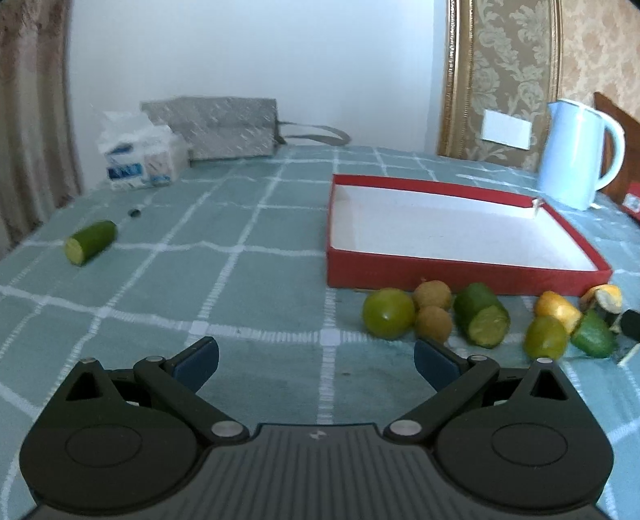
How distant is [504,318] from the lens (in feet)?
0.572

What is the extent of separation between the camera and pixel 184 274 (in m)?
0.247

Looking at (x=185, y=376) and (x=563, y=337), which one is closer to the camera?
(x=185, y=376)

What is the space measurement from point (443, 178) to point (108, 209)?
565 millimetres

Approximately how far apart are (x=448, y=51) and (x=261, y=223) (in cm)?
68.5

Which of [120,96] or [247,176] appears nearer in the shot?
[247,176]

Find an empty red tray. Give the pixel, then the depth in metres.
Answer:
(461,276), 0.221 metres

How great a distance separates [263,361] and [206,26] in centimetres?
91.4

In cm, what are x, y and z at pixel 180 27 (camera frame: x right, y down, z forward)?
(-40.8, -68.9, 62.8)

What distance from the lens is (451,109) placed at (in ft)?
2.212

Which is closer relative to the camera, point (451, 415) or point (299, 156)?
point (451, 415)

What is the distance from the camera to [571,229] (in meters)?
0.291

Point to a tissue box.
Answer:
[141, 161]

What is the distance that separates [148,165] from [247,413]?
439mm

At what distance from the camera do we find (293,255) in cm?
27.8

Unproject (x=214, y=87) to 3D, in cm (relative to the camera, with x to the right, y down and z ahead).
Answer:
(-30.2, -50.1, 73.8)

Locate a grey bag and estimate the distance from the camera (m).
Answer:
[222, 126], 0.529 m

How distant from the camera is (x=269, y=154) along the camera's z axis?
544 millimetres

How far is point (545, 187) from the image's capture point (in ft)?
1.714

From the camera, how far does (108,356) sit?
162 mm
